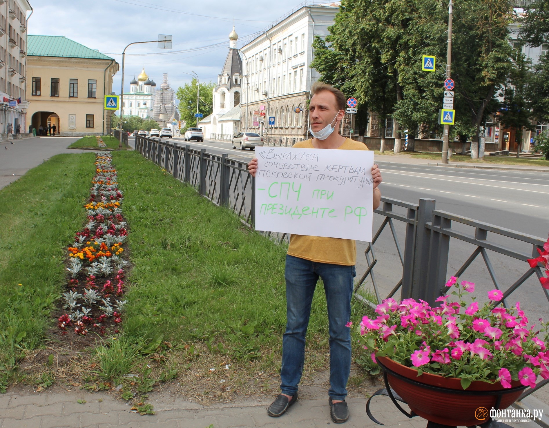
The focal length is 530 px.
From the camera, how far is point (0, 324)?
3697 mm

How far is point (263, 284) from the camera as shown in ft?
16.2

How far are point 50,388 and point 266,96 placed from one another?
65.4 m

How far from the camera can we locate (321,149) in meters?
2.94

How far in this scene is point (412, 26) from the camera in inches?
1385

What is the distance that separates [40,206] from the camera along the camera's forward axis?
8609mm

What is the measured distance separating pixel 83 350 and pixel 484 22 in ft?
111

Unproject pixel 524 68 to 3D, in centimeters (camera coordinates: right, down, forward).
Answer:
(1645, -954, 3484)

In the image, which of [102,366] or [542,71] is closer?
[102,366]

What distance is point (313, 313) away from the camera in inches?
169

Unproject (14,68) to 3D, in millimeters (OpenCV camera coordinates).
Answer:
(-23951, -13391, 48812)

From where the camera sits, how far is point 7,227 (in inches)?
283

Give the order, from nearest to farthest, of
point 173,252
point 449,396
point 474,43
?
point 449,396 < point 173,252 < point 474,43

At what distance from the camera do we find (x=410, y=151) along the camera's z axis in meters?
42.1

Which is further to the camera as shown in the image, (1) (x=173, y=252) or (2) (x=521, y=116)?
(2) (x=521, y=116)

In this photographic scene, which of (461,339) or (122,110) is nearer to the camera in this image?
(461,339)

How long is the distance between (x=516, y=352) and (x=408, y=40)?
37090mm

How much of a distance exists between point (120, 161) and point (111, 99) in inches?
655

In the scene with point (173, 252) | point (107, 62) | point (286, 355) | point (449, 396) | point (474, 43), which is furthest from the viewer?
point (107, 62)

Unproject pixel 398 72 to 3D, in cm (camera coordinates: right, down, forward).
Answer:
(884, -1014, 3794)

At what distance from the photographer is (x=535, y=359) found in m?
1.81

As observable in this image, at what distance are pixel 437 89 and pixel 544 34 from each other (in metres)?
8.52

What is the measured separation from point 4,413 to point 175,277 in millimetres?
2290
